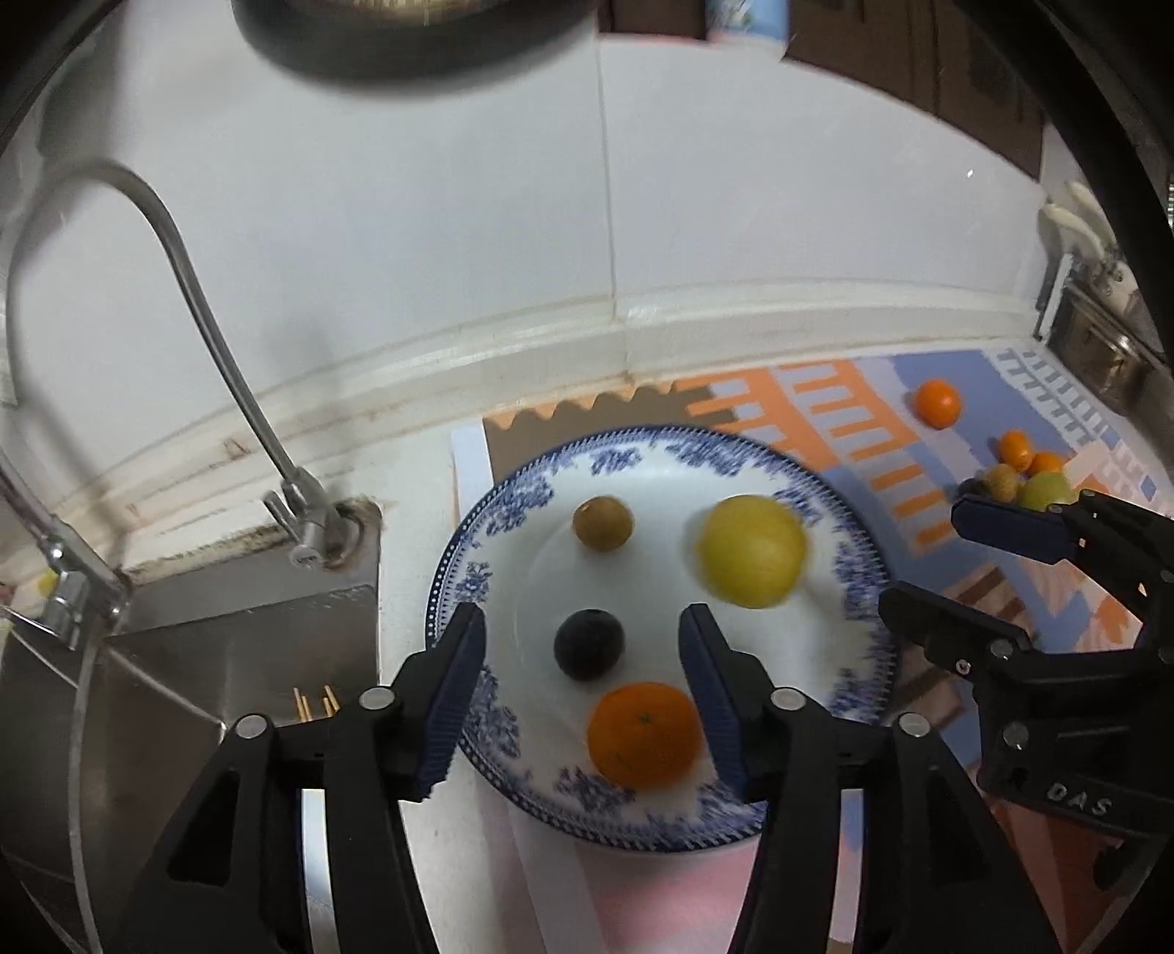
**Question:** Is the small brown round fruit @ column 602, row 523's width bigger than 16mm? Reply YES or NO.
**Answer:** YES

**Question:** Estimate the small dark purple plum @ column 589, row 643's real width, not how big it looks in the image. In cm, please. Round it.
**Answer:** My estimate is 3cm.

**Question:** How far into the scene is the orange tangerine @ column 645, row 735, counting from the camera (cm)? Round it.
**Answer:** Close to 13cm.

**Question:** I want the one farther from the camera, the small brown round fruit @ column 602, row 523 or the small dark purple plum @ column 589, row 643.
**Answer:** The farther one is the small brown round fruit.

